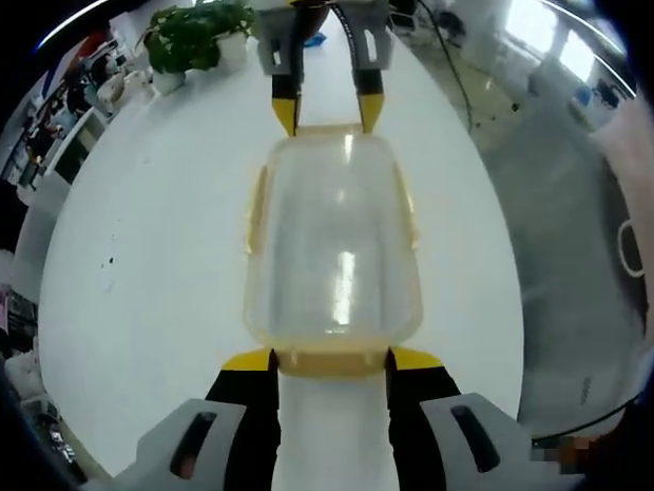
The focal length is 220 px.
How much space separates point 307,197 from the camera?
223 millimetres

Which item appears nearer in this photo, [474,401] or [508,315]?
[474,401]

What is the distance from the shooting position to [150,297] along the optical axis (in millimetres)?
212

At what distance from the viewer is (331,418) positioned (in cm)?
16.2

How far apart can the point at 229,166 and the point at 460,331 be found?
13.78 inches

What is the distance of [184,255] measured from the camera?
0.232 meters

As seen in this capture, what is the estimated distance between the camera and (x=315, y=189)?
0.225 metres

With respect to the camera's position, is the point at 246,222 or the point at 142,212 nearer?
the point at 246,222

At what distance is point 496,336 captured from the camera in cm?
17.8

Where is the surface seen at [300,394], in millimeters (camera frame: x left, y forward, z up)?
(25, 173, -137)

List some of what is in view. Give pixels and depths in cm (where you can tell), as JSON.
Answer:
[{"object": "clear plastic food container", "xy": [333, 244]}, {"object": "yellow latch", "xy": [331, 361], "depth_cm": 10.8}, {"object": "white table", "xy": [143, 265], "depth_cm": 22.9}, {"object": "potted plant", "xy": [191, 38]}]

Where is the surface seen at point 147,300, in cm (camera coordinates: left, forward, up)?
(22.9, 21.1, -7.0)

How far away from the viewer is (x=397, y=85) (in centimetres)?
35.4

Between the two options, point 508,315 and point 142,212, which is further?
point 142,212

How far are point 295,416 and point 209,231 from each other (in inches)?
8.76

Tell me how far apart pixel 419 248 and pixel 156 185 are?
400mm

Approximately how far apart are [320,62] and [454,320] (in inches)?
22.85

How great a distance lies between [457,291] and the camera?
20.2cm
